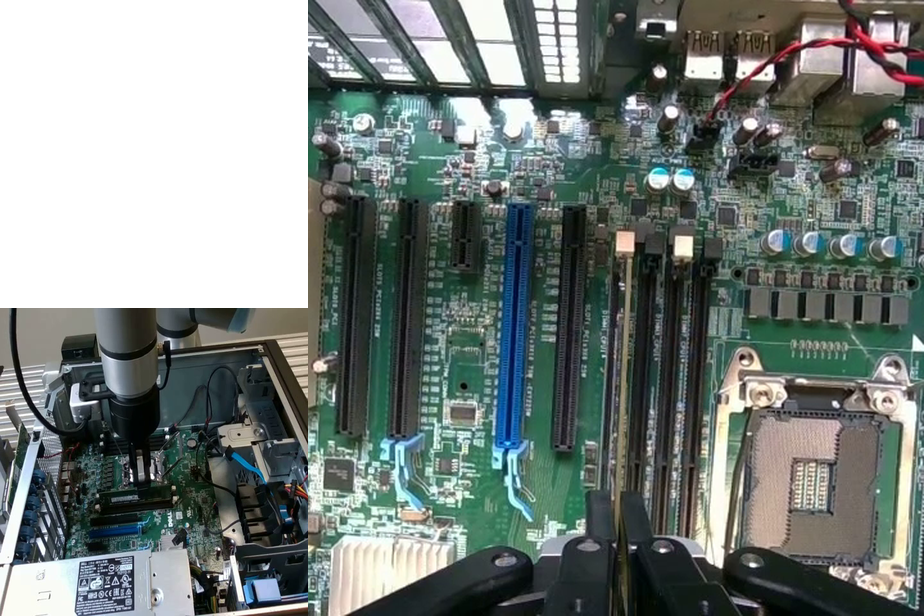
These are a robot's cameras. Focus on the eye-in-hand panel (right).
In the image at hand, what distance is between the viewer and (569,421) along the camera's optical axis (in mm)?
190

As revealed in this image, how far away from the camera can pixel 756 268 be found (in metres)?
0.198

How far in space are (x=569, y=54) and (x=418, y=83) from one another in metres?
0.064

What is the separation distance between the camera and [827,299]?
19.7 cm

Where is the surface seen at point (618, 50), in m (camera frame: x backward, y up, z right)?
(-0.185, 0.094, 0.001)

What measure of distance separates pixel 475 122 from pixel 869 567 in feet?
0.750

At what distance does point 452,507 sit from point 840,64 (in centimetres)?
21.0

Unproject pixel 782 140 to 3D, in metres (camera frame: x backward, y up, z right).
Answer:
(-0.200, 0.064, 0.063)

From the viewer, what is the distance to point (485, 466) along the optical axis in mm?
192

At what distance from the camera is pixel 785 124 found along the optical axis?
0.200 m

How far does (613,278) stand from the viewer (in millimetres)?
195

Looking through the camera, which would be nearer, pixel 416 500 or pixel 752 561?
pixel 752 561

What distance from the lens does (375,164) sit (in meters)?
0.190

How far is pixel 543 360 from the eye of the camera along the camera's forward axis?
193 mm

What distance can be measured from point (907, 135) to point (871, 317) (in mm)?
72

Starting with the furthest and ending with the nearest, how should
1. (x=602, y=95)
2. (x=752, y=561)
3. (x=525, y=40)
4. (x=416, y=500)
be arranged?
(x=602, y=95) > (x=416, y=500) > (x=525, y=40) > (x=752, y=561)

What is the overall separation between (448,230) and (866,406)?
0.174 metres

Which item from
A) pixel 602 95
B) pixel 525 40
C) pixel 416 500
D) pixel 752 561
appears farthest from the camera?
pixel 602 95

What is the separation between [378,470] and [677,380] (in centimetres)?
12.2

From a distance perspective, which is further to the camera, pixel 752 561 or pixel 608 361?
pixel 608 361

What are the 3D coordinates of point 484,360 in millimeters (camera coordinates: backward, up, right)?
(-192, -20, -51)

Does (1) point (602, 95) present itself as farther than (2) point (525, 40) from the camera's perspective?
Yes

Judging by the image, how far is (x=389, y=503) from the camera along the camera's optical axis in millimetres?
189
